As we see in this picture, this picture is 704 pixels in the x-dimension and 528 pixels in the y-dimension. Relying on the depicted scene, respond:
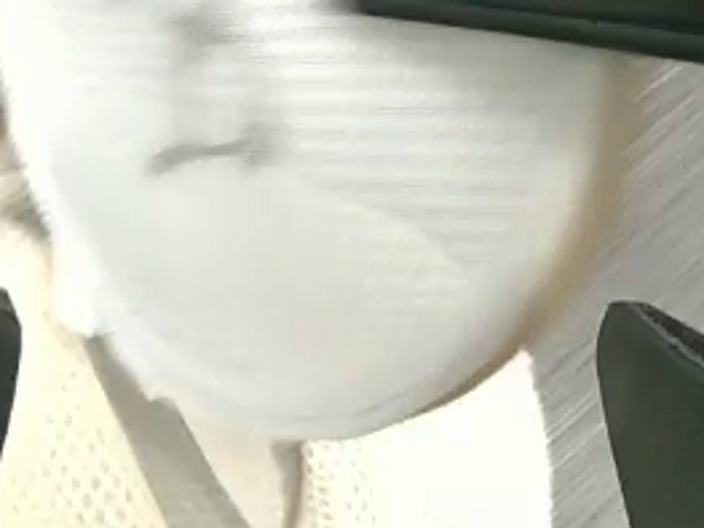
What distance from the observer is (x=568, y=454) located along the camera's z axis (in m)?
0.33

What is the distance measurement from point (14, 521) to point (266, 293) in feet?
0.41

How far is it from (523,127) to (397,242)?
0.099ft

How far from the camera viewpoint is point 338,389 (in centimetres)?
18.9

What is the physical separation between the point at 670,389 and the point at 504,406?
0.19 metres

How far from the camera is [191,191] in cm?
20.3

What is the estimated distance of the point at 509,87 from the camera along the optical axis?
157 millimetres

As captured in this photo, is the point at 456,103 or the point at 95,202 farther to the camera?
the point at 95,202

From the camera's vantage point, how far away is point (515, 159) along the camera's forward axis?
158mm

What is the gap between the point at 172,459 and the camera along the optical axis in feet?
0.96

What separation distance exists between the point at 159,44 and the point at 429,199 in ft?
0.22

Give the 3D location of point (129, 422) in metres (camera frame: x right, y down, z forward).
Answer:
(-0.062, 0.043, 0.294)

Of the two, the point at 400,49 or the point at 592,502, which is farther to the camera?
the point at 592,502

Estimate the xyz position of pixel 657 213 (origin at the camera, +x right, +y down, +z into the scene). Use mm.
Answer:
(108, -18, 373)

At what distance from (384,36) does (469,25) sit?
0.063ft

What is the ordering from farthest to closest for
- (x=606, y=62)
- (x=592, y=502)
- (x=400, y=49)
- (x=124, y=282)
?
(x=592, y=502)
(x=124, y=282)
(x=400, y=49)
(x=606, y=62)

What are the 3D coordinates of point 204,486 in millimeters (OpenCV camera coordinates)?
(-41, 61, 293)

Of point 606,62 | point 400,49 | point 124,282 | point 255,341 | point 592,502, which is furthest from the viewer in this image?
point 592,502

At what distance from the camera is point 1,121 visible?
33.2 centimetres

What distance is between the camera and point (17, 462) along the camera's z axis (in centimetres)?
28.3

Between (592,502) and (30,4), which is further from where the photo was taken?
(592,502)

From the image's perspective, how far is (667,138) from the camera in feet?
1.27

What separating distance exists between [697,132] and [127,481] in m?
0.24
